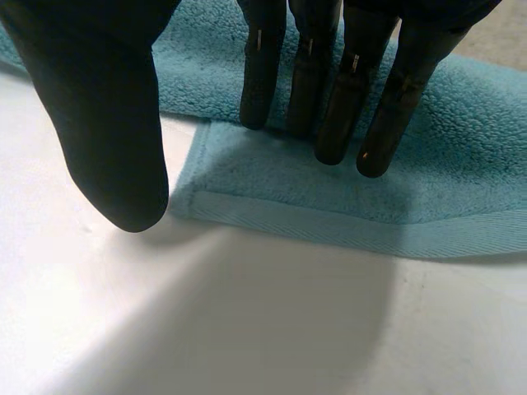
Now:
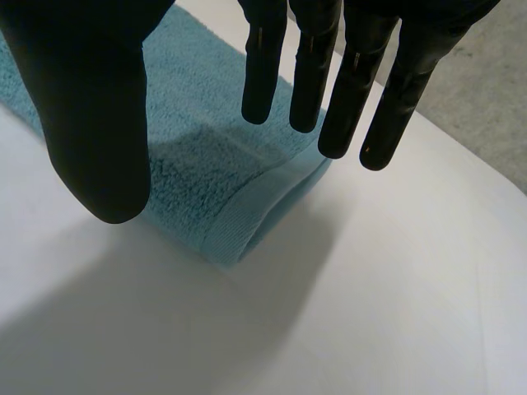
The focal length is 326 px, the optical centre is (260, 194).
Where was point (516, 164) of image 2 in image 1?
out of view
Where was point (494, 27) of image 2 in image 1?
out of view
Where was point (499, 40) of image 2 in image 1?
out of view
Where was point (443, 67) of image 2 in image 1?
out of view
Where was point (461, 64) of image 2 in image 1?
out of view
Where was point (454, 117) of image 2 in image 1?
out of view
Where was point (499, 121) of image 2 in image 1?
out of view
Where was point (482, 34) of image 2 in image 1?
out of view
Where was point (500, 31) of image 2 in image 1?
out of view
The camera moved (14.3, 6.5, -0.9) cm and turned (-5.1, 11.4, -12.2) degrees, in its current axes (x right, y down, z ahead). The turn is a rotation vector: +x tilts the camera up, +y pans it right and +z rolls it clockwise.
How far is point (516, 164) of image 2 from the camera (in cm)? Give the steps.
In image 1: out of view, so can't triangulate
Depth by eye ≈ 52.9 cm
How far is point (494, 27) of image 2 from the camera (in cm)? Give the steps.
In image 1: out of view, so can't triangulate
Depth by eye ≈ 47.3 cm
